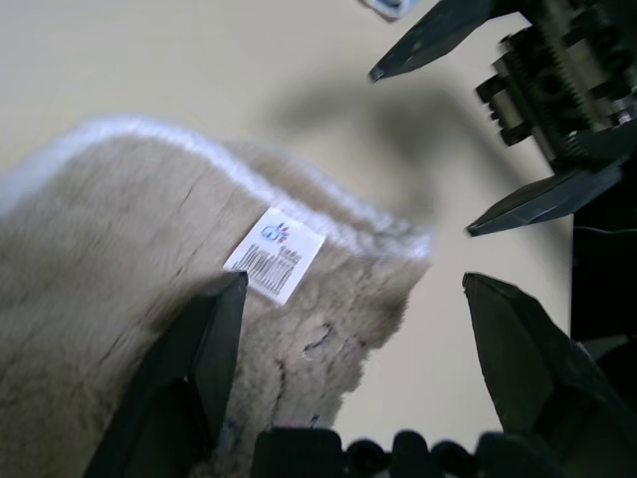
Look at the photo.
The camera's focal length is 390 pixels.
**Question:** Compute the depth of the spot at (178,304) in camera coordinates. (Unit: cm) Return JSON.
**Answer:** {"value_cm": 14.9}

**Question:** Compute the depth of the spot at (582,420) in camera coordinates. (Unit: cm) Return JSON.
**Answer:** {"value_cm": 7.1}

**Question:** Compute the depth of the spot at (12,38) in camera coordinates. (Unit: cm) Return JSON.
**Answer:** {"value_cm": 17.8}

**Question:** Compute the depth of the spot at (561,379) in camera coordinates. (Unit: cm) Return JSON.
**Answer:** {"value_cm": 7.2}

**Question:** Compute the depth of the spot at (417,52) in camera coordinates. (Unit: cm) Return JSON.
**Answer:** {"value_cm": 15.9}

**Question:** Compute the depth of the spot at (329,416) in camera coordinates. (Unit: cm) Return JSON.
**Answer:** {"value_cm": 17.2}

